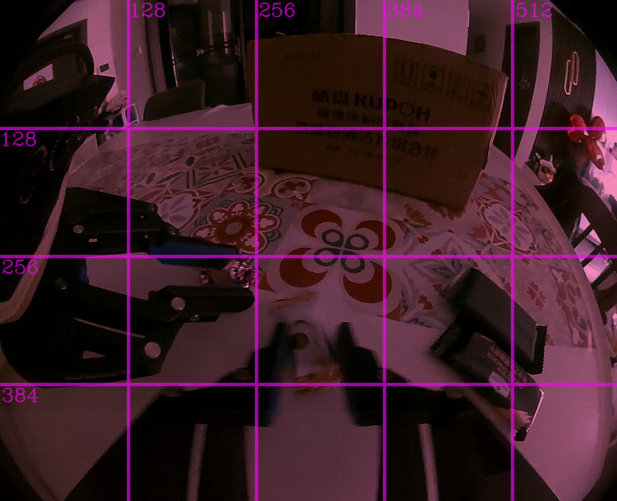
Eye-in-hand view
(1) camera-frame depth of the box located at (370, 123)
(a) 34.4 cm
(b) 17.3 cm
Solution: b
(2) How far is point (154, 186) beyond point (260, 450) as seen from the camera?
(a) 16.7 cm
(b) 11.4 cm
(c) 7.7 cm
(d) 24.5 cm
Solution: a
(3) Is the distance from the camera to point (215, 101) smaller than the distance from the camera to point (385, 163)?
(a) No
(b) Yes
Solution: a
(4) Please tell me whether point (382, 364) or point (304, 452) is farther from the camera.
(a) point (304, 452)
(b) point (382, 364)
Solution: b
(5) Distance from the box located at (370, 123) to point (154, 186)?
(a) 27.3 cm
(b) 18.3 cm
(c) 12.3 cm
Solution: a
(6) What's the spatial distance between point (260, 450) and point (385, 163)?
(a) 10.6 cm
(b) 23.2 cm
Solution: b
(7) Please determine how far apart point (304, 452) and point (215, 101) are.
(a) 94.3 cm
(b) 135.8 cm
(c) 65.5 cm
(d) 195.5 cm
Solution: d
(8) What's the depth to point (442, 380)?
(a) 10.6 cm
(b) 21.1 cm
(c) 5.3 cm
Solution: a
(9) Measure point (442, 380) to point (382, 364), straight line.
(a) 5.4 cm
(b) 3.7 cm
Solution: b
